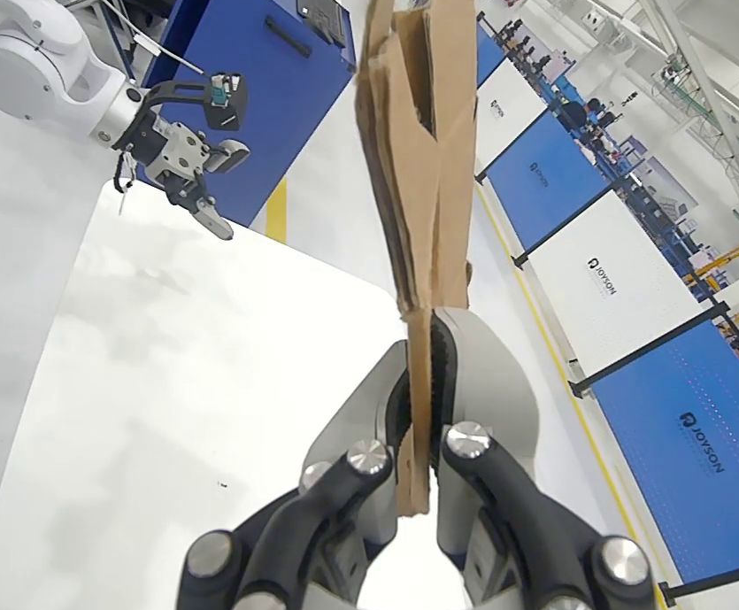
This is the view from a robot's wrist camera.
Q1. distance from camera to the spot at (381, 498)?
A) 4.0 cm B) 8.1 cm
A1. B)

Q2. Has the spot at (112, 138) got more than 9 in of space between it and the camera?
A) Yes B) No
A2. A)

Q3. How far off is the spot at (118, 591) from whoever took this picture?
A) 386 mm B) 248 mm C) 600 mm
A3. A)

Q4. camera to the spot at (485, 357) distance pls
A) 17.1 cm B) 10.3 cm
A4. B)

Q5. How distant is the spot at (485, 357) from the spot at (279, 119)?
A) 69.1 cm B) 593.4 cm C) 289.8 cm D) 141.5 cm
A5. D)

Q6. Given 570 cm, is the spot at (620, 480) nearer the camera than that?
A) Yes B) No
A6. A)

